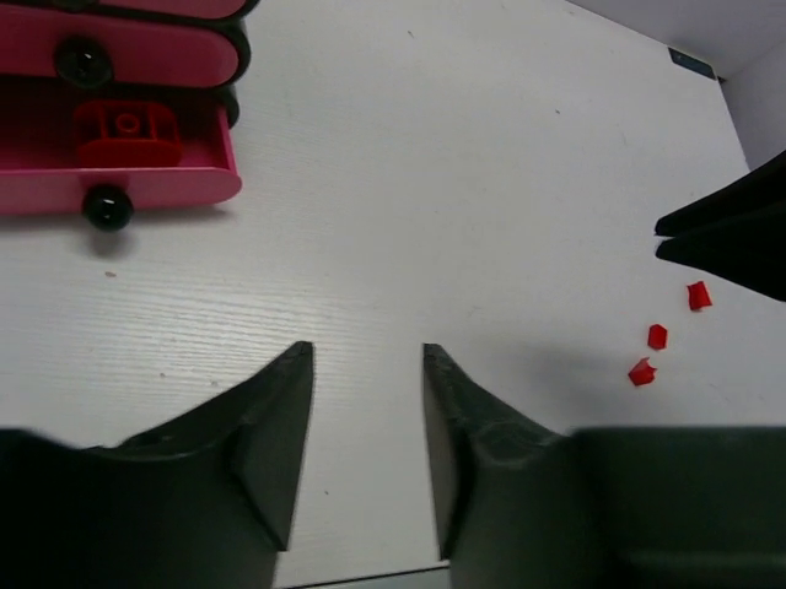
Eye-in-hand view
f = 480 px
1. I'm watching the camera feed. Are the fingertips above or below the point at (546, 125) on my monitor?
below
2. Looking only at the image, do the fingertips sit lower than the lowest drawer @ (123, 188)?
yes
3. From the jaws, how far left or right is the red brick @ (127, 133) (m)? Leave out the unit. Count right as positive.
-0.165
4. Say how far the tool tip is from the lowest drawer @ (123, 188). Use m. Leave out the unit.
0.257
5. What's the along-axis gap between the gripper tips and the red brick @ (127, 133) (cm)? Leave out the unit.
20.1
